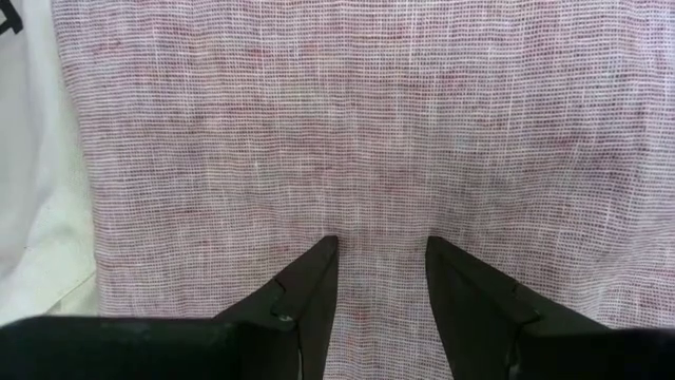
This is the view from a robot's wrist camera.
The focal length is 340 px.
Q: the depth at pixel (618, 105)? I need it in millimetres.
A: About 94 millimetres.
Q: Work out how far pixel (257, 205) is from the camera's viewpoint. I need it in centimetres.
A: About 12.1 centimetres.
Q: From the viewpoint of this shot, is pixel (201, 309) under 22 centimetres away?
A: yes
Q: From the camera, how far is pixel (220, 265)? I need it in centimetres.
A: Its depth is about 12.5 centimetres.
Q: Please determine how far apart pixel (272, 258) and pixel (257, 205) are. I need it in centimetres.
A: I get 2.0 centimetres.
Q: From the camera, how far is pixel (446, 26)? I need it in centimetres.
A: That's 10.0 centimetres.
